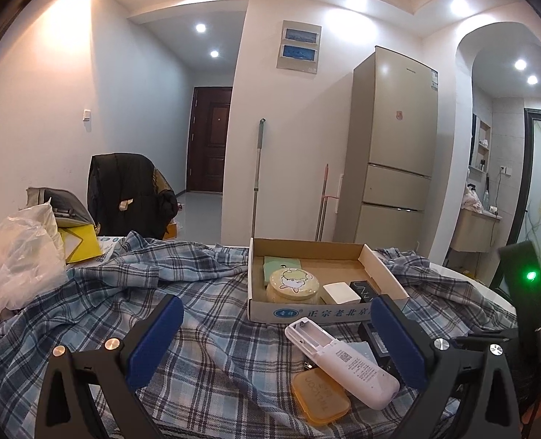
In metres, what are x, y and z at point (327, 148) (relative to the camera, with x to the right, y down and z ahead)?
(0.440, -0.561, 1.674)

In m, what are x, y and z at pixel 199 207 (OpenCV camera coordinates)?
(-1.096, -0.197, 3.386)

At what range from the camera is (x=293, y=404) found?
0.522 feet

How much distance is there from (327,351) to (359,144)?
1486 mm

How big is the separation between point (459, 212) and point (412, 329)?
2025mm

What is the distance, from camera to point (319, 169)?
1717 mm

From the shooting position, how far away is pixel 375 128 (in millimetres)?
1177

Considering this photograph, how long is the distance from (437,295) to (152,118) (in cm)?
328.1

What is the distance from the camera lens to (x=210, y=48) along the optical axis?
2496mm

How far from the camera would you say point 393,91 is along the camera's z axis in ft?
3.575

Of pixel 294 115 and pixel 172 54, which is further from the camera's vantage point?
pixel 172 54

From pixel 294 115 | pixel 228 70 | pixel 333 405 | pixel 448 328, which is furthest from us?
pixel 228 70

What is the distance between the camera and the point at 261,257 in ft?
1.425

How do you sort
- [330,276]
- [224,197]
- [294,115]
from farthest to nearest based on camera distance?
[224,197]
[294,115]
[330,276]

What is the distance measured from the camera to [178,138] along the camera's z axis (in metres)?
3.592

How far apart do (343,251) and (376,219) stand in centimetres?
104.6

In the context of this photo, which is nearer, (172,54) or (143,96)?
(143,96)

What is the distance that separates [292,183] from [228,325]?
1562mm

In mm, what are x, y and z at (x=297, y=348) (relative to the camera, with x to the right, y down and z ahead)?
(31, 152, 234)

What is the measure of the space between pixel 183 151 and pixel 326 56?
3243mm

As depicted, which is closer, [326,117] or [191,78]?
[326,117]

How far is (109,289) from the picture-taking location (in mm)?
253

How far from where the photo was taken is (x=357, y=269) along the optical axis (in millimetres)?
428
